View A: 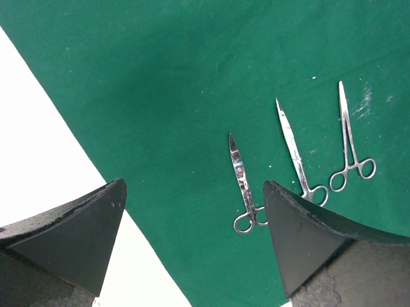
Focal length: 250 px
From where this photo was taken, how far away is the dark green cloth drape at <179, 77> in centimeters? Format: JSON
{"estimate_cm": 24.0}

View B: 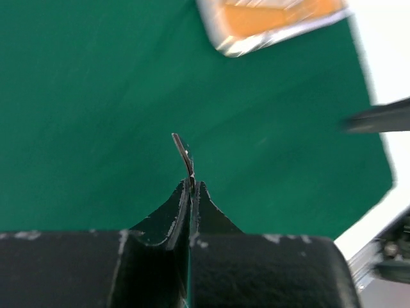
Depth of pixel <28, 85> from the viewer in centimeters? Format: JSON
{"estimate_cm": 24.8}

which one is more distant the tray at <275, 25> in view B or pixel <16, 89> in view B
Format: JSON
{"estimate": "tray at <275, 25> in view B"}

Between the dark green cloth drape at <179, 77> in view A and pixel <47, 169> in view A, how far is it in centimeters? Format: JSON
{"estimate_cm": 15.8}

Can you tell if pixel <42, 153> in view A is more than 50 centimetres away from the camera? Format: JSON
{"estimate": false}

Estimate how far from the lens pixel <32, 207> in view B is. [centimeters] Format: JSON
{"estimate_cm": 26.0}

